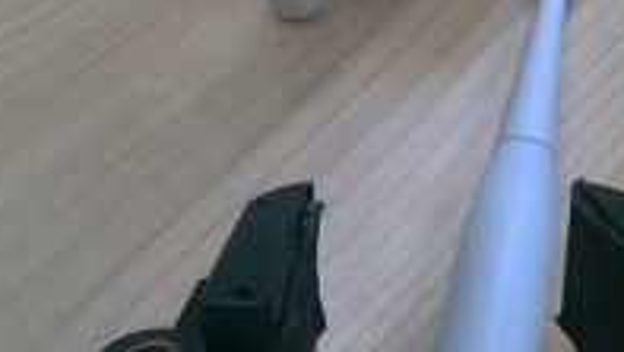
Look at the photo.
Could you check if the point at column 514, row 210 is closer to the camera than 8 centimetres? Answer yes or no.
No
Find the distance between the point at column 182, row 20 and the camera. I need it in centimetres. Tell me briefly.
The estimated depth of the point at column 182, row 20 from the camera is 21.8 centimetres.
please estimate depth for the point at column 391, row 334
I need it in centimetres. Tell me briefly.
Looking through the camera, the point at column 391, row 334 is about 17.7 centimetres away.
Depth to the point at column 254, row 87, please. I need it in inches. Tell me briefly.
The distance from the camera to the point at column 254, row 87 is 8.2 inches.
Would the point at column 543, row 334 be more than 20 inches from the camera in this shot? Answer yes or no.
No
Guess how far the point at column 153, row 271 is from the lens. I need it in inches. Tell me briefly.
The range from the camera to the point at column 153, row 271 is 7.5 inches.
